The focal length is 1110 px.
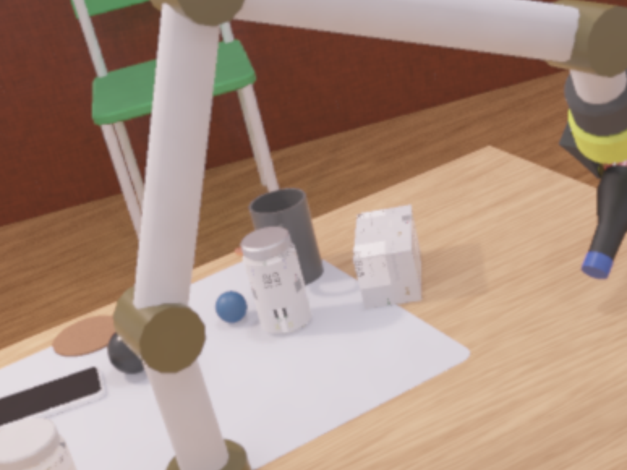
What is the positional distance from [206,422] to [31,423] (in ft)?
0.576

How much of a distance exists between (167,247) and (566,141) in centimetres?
45.8

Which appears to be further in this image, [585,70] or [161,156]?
[585,70]

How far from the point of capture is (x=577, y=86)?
3.444 ft

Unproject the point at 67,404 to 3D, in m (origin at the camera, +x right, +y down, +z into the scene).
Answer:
(-0.279, 0.191, 1.242)

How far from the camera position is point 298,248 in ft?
4.489

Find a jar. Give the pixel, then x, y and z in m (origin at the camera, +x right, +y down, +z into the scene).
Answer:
(276, 281), at (-0.042, 0.052, 1.253)

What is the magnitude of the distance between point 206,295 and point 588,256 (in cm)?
50.3

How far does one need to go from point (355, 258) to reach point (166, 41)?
0.448 metres

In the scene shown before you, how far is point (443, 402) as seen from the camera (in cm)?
109.9

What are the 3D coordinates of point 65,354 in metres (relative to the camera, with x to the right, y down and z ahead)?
(-0.306, 0.147, 1.359)

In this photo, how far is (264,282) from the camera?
4.117ft

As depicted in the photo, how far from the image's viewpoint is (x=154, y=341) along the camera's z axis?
3.074 feet

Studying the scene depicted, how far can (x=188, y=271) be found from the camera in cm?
95.1

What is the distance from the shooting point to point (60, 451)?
1020 mm

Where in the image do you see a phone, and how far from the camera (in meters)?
(42, 401), 1.260 meters

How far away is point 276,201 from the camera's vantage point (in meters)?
1.413
